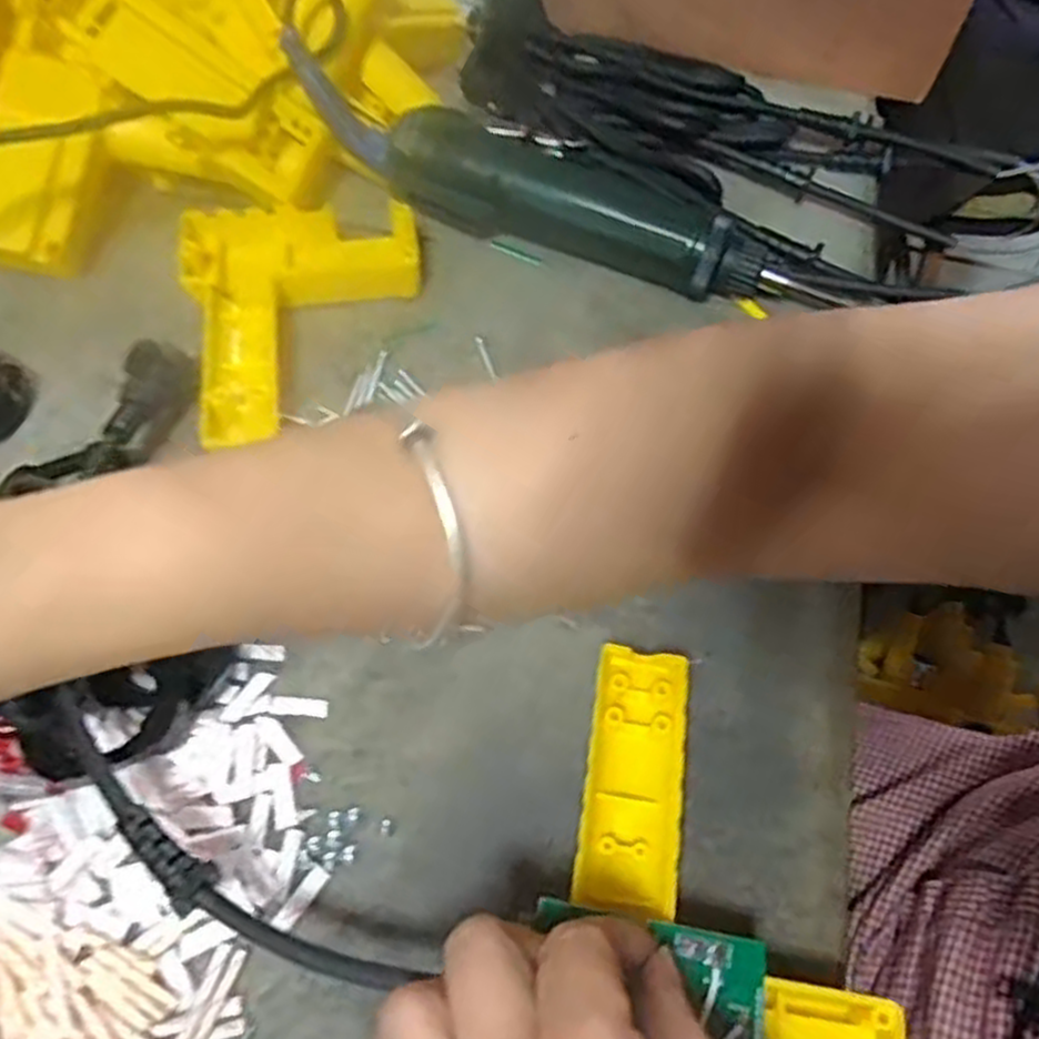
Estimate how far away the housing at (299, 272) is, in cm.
41.2
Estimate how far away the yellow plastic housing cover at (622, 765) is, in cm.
29.3
